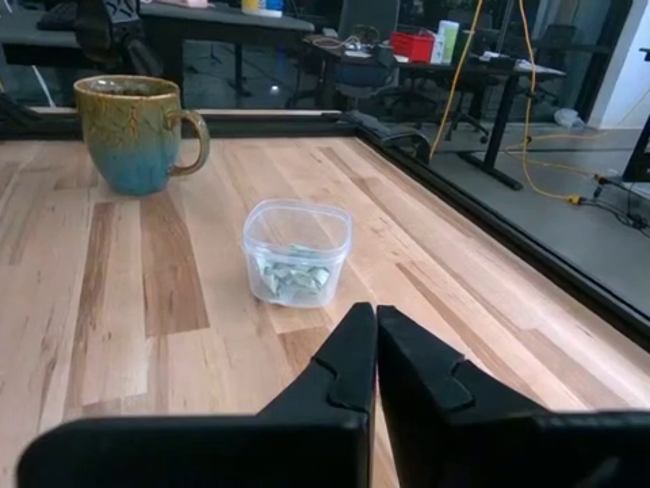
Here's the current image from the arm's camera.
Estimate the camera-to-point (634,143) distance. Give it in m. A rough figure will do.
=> 4.3
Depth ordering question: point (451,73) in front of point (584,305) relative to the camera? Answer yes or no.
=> No
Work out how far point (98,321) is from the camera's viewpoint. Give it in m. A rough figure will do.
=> 0.3
